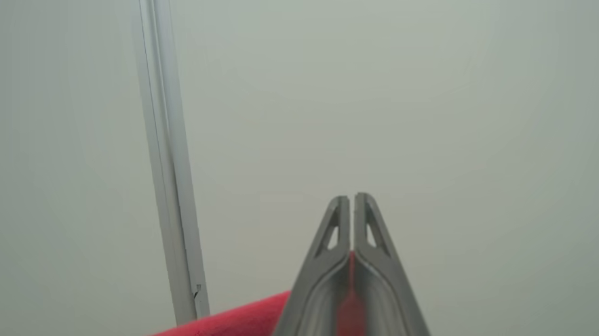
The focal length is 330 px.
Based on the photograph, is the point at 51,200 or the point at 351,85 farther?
the point at 51,200

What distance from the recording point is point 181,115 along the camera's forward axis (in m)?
0.66

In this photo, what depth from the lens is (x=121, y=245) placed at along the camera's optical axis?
69.1 centimetres

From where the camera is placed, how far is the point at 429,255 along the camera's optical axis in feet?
2.12

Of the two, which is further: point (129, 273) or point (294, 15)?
point (129, 273)

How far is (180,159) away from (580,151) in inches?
31.42

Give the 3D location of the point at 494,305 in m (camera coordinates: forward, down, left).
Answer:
(0.644, 0.290, -0.405)

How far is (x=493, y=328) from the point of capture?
0.65 metres

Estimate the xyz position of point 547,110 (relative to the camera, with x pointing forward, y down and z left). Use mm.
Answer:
(602, -115, -491)

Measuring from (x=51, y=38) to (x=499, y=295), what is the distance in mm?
1009

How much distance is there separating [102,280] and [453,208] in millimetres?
703

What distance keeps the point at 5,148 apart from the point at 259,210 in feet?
1.60

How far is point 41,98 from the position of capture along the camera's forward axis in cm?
68.4

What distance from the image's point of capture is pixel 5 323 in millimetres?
704

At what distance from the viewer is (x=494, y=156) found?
62.3 cm

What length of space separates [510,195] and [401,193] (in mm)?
226

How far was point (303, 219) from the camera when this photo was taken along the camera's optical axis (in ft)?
2.17

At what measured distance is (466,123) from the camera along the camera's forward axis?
62.0cm

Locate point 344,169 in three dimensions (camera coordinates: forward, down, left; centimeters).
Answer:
(64.8, 0.3, -8.7)

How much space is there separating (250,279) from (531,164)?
0.61 metres
